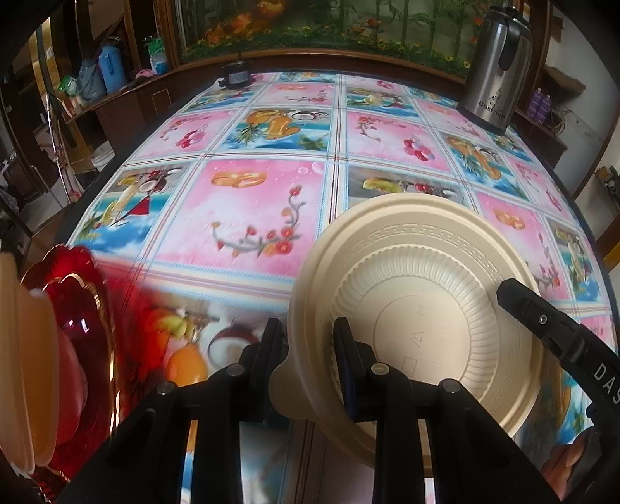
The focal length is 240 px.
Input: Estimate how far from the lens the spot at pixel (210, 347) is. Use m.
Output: 0.126
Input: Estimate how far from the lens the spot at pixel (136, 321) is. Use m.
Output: 0.131
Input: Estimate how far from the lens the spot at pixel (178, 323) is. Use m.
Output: 0.133
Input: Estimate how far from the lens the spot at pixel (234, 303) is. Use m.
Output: 0.141
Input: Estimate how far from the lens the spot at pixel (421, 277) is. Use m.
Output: 0.142
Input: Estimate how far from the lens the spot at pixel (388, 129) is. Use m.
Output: 0.264
